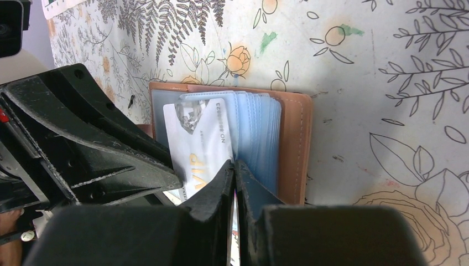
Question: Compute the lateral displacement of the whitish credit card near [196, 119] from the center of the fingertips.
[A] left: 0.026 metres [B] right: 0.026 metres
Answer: [A]

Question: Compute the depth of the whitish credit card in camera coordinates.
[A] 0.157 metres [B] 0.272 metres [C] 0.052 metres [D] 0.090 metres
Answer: [A]

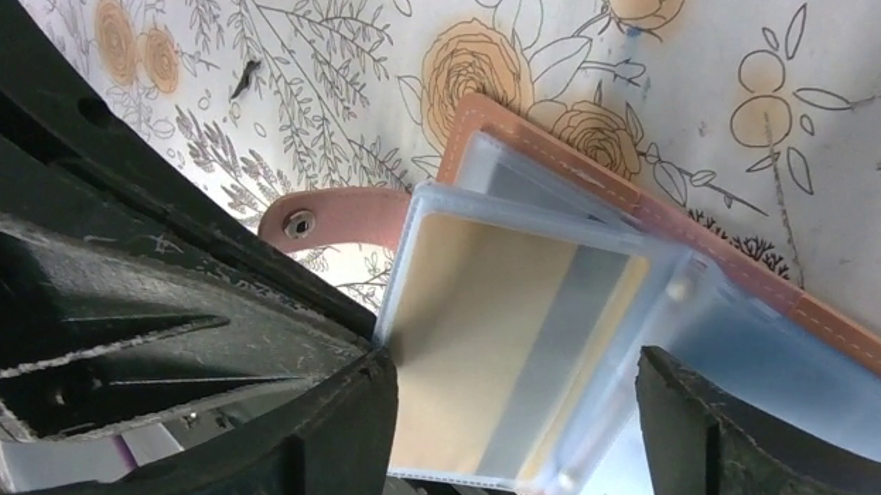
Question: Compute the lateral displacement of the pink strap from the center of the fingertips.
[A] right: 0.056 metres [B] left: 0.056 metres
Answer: [B]

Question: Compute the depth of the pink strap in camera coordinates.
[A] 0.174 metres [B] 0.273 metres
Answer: [A]

